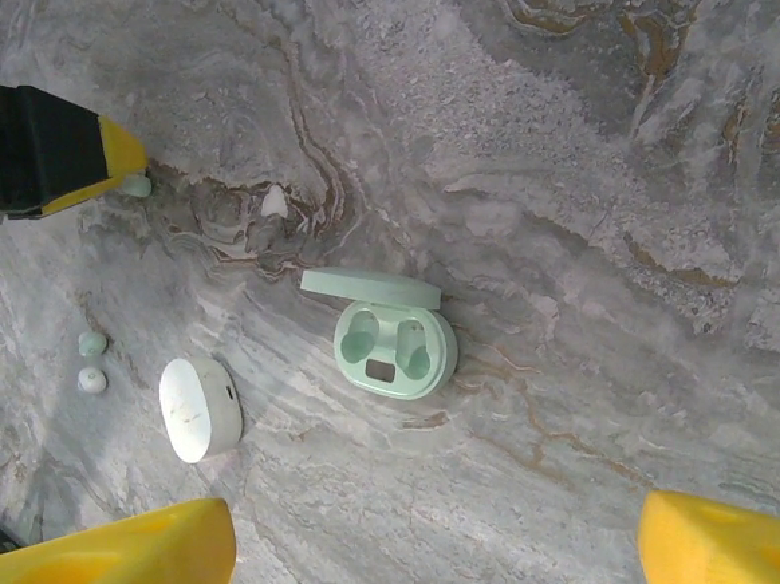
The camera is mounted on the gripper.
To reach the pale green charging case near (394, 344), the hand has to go left.
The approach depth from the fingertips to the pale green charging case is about 4.9 inches.
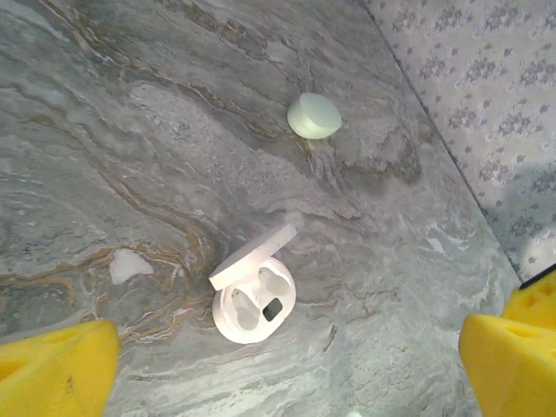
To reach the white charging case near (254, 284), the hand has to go left.
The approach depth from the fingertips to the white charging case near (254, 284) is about 3.7 inches.
